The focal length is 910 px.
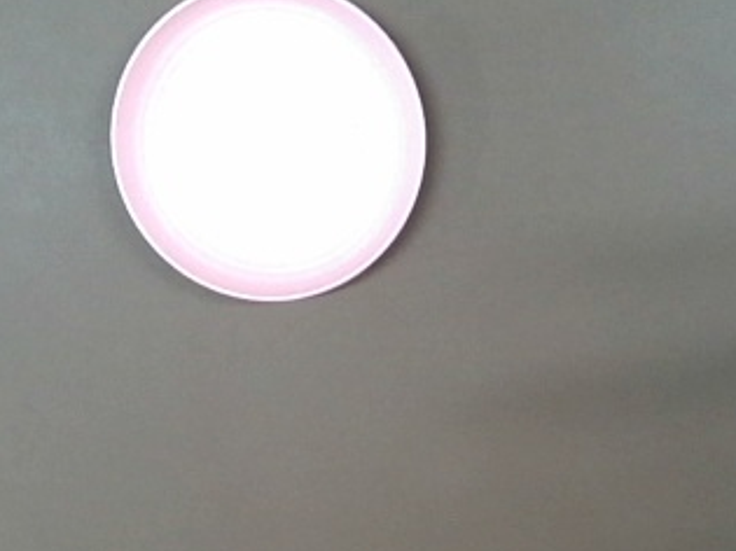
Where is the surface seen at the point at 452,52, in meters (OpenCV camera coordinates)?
(0.054, -0.142, 0.598)

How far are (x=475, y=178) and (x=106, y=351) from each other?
0.908 feet

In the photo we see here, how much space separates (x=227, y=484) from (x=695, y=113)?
0.403m

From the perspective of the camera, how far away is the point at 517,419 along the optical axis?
62.4 centimetres

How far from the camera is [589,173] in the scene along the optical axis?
605mm

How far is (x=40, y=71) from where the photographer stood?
23.71 inches

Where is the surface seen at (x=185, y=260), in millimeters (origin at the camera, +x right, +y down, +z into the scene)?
(-118, -9, 592)

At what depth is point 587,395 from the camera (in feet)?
2.038

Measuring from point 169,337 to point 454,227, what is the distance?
20.7 centimetres

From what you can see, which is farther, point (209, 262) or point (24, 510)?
point (24, 510)

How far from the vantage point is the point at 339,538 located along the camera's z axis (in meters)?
0.635

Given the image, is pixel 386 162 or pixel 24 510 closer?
pixel 386 162

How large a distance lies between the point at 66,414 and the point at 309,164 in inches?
9.57

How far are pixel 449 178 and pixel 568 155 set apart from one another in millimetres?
79

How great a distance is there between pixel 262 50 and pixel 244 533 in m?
0.330

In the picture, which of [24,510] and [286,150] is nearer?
[286,150]

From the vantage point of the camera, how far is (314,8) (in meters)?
0.576

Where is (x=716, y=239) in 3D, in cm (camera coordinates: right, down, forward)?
(23.3, -2.4, 60.8)

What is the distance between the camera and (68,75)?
23.72 inches

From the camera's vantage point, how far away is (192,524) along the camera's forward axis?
25.00 inches

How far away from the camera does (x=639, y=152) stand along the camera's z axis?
1.977 ft
